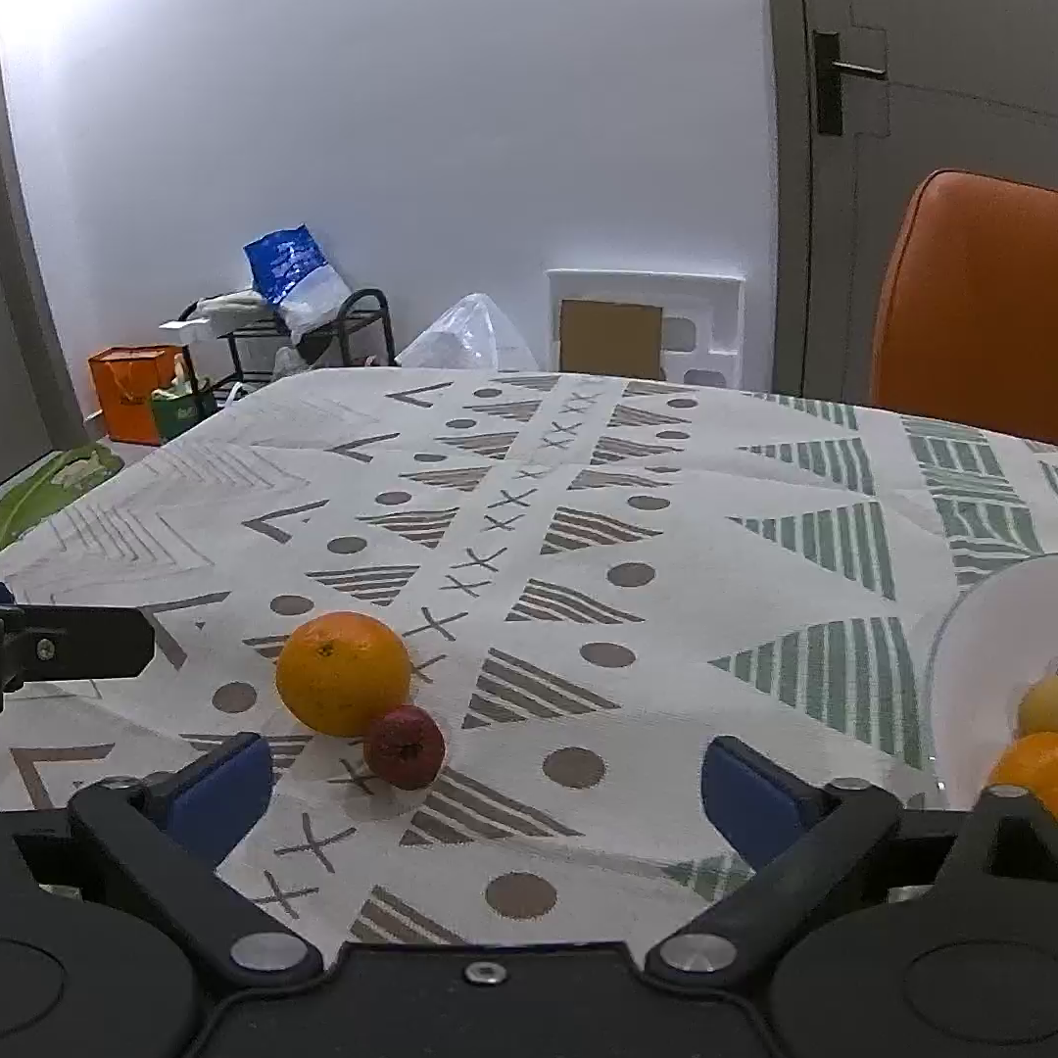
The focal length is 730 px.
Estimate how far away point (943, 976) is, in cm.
4.6
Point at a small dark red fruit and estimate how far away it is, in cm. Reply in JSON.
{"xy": [404, 745], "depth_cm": 20.4}
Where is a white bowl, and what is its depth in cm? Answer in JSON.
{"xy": [985, 636], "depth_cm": 19.1}
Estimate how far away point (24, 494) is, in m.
2.20
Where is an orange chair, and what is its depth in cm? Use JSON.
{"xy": [1053, 352], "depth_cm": 50.5}
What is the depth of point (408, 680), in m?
0.23
